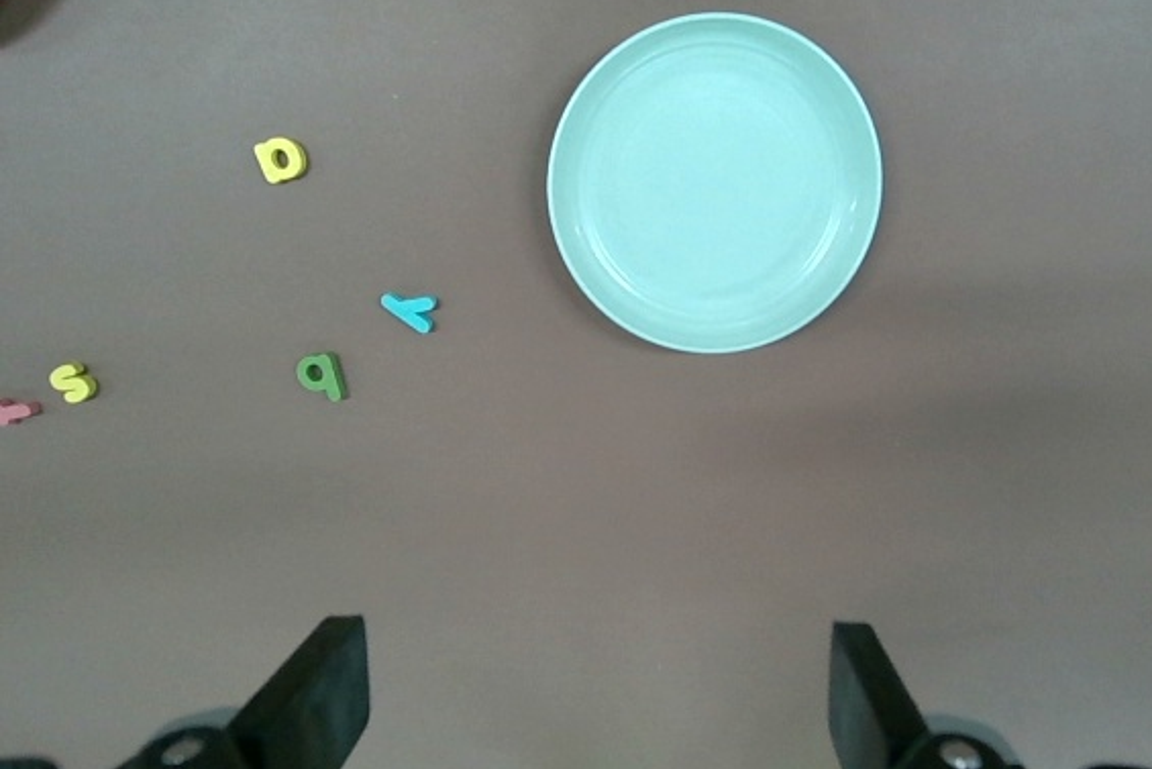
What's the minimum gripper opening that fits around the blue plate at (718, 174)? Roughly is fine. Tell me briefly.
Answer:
My estimate is 197 mm.
